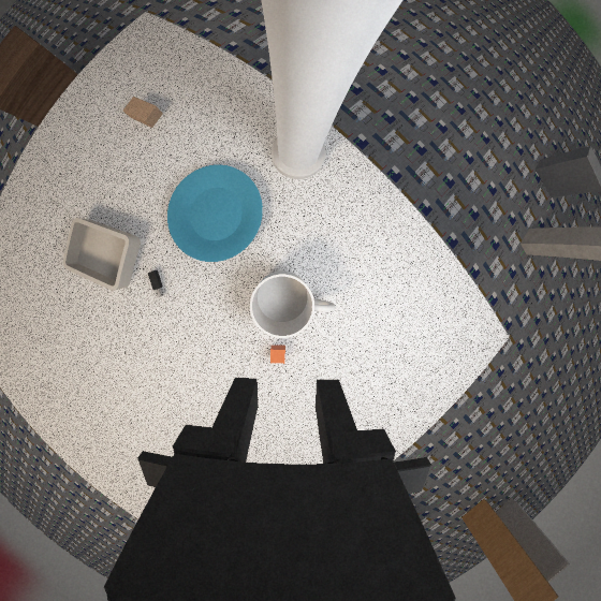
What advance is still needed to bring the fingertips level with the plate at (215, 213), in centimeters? 29.2 centimeters
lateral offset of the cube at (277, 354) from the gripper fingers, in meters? left 0.023 meters
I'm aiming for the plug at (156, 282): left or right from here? left
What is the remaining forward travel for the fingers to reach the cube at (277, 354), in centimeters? 27.8 centimeters
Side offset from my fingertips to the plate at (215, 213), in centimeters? left 12.5 centimeters
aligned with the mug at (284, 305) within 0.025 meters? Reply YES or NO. YES
